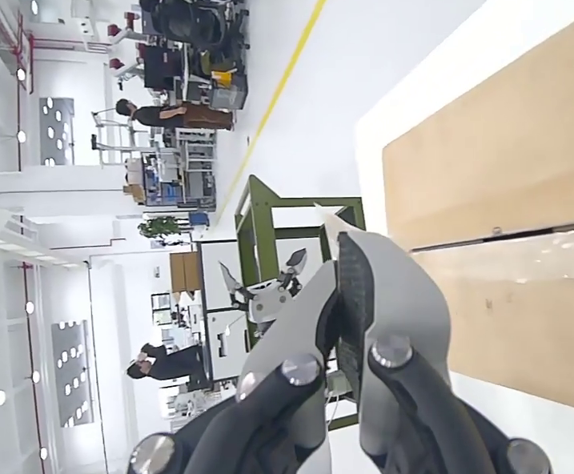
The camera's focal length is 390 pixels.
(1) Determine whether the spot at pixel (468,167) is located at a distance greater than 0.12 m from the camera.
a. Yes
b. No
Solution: a. Yes
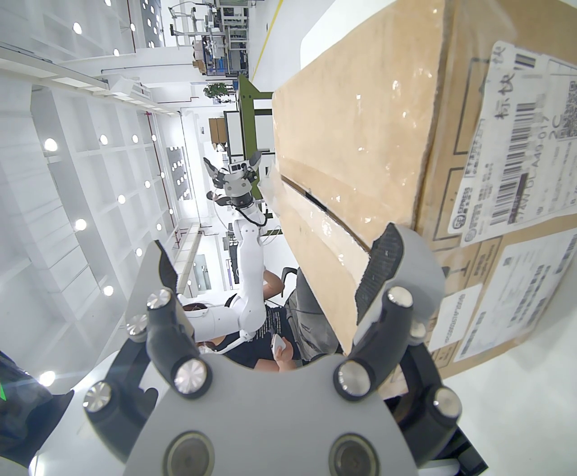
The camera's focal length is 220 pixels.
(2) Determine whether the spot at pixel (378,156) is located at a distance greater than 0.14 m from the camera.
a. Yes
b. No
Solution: b. No
